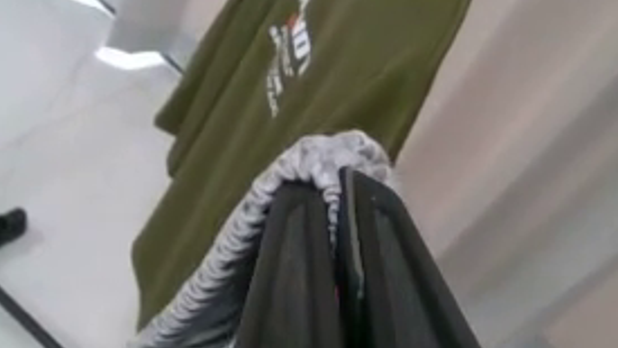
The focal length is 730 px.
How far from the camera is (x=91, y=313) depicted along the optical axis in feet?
3.754

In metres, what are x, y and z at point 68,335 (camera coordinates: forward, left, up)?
(1.101, 0.375, -0.251)

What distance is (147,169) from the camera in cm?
139.9

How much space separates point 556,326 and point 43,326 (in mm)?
915

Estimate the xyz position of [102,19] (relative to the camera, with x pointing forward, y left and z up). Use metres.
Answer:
(1.618, 0.463, 0.346)

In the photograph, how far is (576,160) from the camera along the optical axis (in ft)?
3.840

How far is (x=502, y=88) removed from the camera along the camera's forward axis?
1.225 metres

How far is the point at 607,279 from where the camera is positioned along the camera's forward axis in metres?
1.241

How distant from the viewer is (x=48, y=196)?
49.32 inches

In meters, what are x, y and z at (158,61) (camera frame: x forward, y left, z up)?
(1.606, 0.334, 0.248)

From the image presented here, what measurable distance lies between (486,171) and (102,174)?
69.5 centimetres

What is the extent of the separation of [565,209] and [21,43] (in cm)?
108.7

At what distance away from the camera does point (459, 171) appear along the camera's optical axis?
1329 millimetres

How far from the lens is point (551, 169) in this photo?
1.186 meters

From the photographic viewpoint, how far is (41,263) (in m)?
1.160

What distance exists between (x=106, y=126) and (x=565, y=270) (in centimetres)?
88.7
